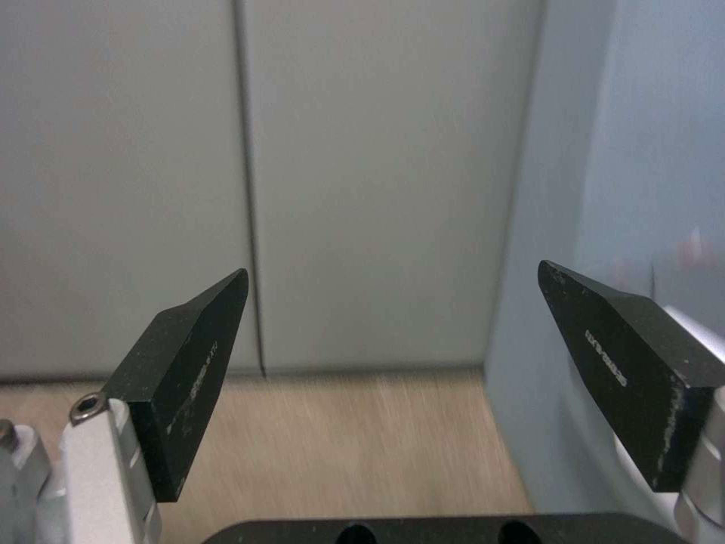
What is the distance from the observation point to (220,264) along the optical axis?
46.7 centimetres

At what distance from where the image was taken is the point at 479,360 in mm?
575

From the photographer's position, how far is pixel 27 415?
51.1 centimetres

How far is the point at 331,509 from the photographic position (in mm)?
463

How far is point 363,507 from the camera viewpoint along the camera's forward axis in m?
0.475
